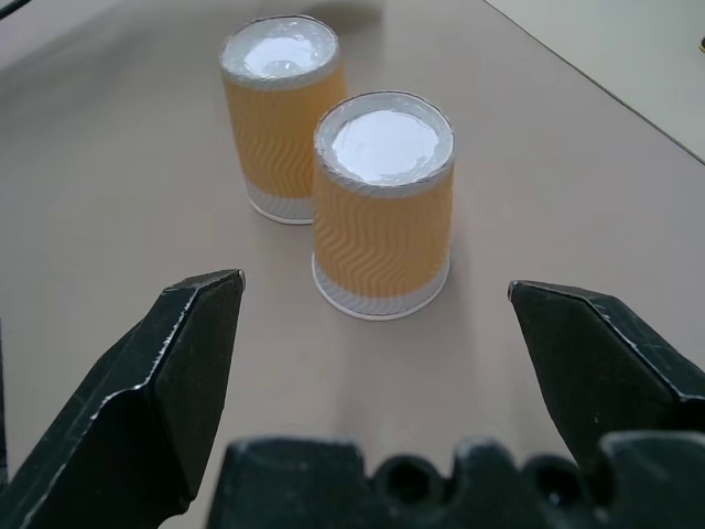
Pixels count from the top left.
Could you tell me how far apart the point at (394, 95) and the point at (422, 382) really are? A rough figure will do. 129 millimetres
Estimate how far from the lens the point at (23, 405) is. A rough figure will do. 204 millimetres
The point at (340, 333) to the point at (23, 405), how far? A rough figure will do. 155 millimetres
